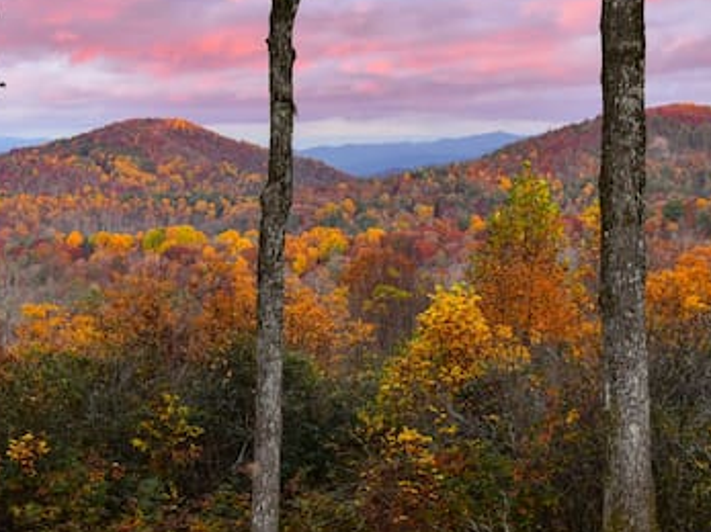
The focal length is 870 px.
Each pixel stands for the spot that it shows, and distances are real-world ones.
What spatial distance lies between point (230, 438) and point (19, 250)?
2816 inches

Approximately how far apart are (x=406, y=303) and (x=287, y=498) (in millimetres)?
41791

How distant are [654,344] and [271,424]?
19.7 ft

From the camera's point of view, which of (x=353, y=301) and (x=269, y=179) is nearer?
(x=269, y=179)

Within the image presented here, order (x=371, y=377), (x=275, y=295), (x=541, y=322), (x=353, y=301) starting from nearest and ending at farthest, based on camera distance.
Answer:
1. (x=275, y=295)
2. (x=371, y=377)
3. (x=541, y=322)
4. (x=353, y=301)

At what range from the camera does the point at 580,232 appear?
5824 centimetres

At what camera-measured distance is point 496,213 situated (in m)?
40.0

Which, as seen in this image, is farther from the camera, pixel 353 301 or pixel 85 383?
pixel 353 301

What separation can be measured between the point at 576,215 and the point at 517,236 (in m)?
31.1

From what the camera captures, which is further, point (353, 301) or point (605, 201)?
point (353, 301)

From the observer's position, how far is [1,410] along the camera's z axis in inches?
634

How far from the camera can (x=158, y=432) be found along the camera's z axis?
1535 cm

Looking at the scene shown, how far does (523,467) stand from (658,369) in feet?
6.94

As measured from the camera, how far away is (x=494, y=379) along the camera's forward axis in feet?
43.2

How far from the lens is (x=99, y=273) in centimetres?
6651

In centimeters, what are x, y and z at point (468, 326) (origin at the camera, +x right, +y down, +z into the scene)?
(315, 165, 2405)

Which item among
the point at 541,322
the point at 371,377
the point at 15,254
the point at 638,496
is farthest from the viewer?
the point at 15,254

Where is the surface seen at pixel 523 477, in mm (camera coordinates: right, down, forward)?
(2034, 2531, 10494)

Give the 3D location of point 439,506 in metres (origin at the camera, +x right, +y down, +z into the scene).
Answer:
(1.06, 2.94, 10.91)

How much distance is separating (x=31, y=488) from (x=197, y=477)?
258cm

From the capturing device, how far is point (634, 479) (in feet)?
19.4

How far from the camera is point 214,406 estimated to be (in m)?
15.9

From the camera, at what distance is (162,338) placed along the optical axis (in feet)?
56.8
